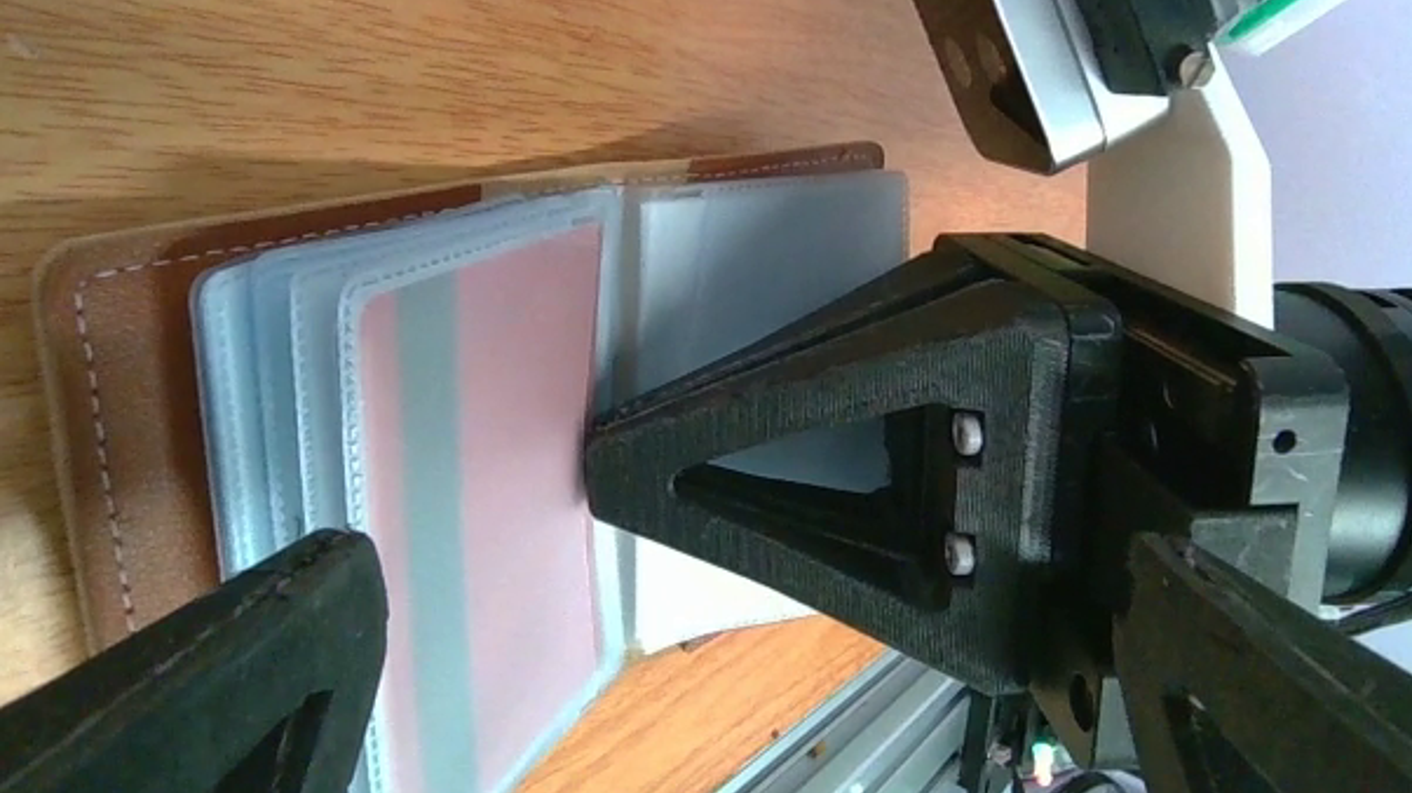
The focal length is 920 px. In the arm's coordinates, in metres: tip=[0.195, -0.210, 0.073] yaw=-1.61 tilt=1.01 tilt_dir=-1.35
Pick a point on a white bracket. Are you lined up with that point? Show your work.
White bracket: pixel (1173, 209)
Going straight down, the gripper lands at: (433, 461)
Error right in the picture ~ 0.092 m
Error up in the picture ~ 0.028 m
Picture right, in the arm's axes = (cos(yaw), sin(yaw)) = (cos(-1.61), sin(-1.61)) = (-0.039, -0.999)
Picture up, in the arm's axes = (-sin(yaw), cos(yaw)) = (0.999, -0.039)
Move = error right * picture right + error up * picture up = 0.092 * (-0.039, -0.999) + 0.028 * (0.999, -0.039) = (0.024, -0.093) m
Target = tip + move = (0.195, -0.210) + (0.024, -0.093) = (0.219, -0.303) m
Distance to move = sqrt(0.024**2 + (-0.093)**2) = 0.096 m
Lined up (within 0.02 m)? 0.096 >= 0.02, so no
